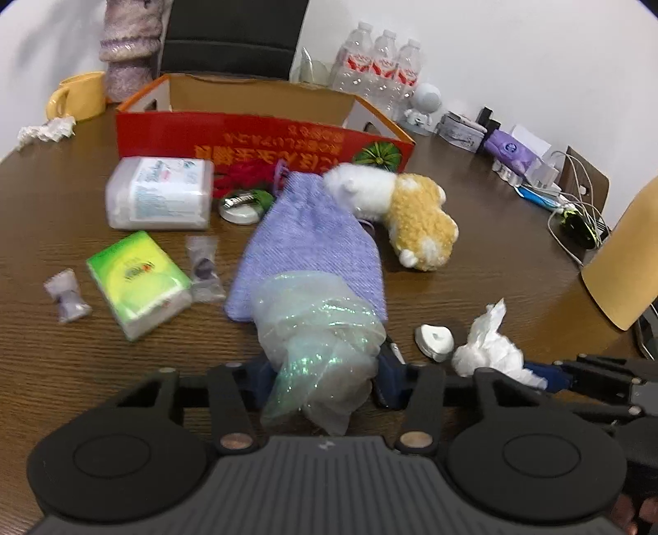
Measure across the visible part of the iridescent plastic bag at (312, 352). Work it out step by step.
Physical size ≈ 4.7 cm
Edges: (268, 357), (379, 347)
Size in pixels = √((379 - 268)² + (357 - 347)²) = 111 px
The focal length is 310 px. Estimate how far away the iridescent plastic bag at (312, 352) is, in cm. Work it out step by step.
Distance = focal length · physical size / size in pixels = 310 · 4.7 / 111 = 13.1 cm
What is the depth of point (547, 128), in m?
0.79
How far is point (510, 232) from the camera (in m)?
0.41
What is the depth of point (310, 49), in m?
0.55
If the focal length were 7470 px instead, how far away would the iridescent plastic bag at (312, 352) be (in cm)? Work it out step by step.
Distance = focal length · physical size / size in pixels = 7470 · 4.7 / 111 = 316.3 cm
